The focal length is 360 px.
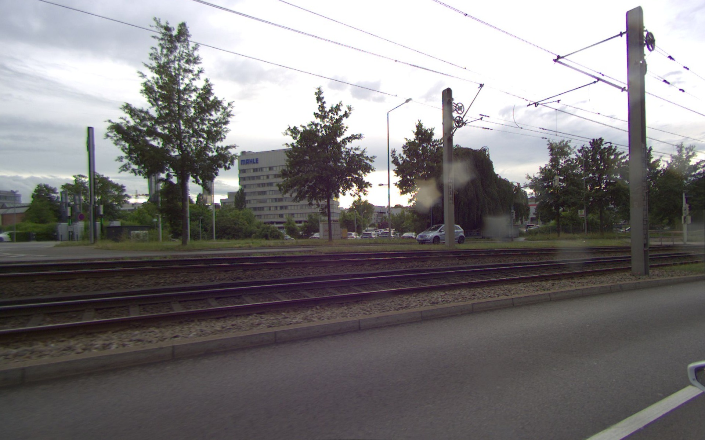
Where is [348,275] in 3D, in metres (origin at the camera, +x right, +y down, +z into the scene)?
(-0.17, 1.36, 9.71)

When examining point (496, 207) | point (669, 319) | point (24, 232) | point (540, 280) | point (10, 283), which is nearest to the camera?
point (669, 319)

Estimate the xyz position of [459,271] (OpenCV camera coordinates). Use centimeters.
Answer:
(317, 143, 1095)

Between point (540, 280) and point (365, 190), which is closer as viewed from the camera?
point (540, 280)

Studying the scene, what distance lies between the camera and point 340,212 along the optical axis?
2685 inches

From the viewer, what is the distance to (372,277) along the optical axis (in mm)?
9393

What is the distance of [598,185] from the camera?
4733 centimetres

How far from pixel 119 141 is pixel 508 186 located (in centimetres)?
3428

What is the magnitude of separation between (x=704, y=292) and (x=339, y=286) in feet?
27.1

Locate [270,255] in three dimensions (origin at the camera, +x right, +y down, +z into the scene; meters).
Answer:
(-2.66, 0.99, 11.40)

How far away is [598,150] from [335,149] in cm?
3930

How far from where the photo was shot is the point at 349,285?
8.72 m

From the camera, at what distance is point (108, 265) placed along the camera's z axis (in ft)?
29.5

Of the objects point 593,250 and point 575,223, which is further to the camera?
point 575,223

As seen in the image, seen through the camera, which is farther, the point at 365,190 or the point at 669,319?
the point at 365,190

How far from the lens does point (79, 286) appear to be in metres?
7.02

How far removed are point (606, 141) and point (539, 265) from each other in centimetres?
4722

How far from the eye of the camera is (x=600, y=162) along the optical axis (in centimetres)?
4696

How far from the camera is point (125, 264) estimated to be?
9.08 meters

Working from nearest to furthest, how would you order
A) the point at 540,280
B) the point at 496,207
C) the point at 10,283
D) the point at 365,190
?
the point at 10,283 < the point at 540,280 < the point at 365,190 < the point at 496,207

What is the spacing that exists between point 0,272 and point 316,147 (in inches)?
871

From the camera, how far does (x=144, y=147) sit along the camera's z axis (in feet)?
64.1

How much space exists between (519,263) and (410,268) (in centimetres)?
429
